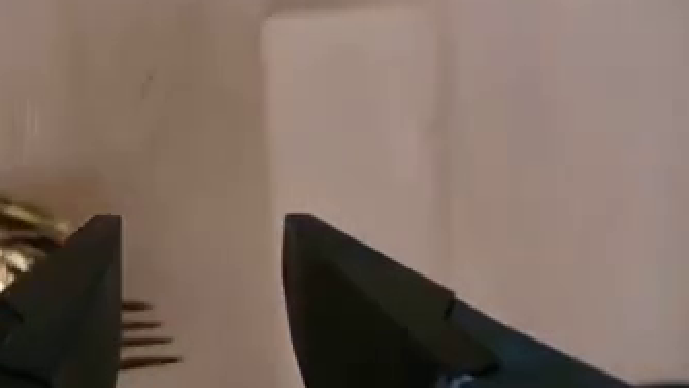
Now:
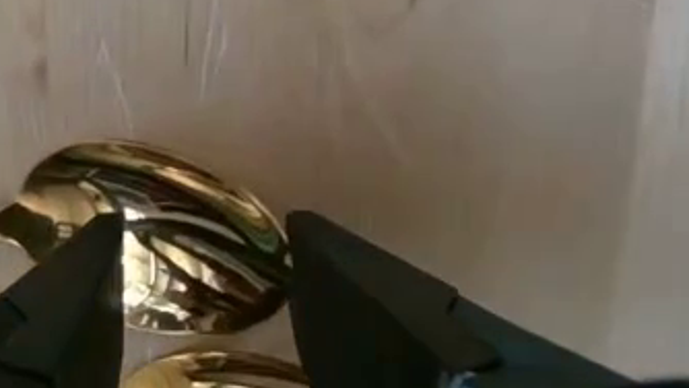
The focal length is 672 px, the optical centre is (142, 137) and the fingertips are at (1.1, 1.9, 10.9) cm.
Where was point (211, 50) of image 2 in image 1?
[29, 131]
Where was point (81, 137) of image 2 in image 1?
out of view
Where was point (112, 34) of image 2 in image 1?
out of view
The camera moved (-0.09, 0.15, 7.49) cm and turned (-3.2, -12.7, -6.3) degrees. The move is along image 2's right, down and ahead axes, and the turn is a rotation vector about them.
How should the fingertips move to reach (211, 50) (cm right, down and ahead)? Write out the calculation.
Same point in image 1: (29, 131)
Lens distortion: small
Corrected for the turn = (29, 131) rotated by (3.2, 12.7, 6.3) degrees = (182, 90)
Shift in y = 90 - 50 = 40 px
Pixels from centre = 90 - 137 = -47 px
Depth = (focal length * move down - pixels from centre * move ahead) / shift = (672 * 0.15 - (-47) * 7.49) / 40 = (100.8 - (-352.03)) / 40 = 452.83 / 40 = 11.3 cm
Right of the camera = (x - centre x) * depth / focal length = (211 - 142) * 11.3 / 672 = 1.2 cm
Down from the camera = (y - centre y) * depth / focal length = (50 - 137) * 11.3 / 672 = -1.5 cm
Offset = (right, down, depth) - fingertips = (1.2, -1.5, 11.3) - (1.1, 1.9, 10.9) = (0.1, -3.4, 0.4) cm
Would closing now pinch that exact spot? no
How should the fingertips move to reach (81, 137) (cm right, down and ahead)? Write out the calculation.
Same point in image 1: out of view, so can't triangulate
Depth by eye ~ 12.6 cm
Right of the camera = (x - centre x) * depth / focal length = (81 - 142) * 12.6 / 672 = -1.1 cm
Down from the camera = (y - centre y) * depth / focal length = (137 - 137) * 12.6 / 672 = 0.0 cm
Offset = (right, down, depth) - fingertips = (-1.1, 0.0, 12.6) - (1.1, 1.9, 10.9) = (-2.2, -1.9, 1.7) cm
Would closing now pinch that exact spot? no
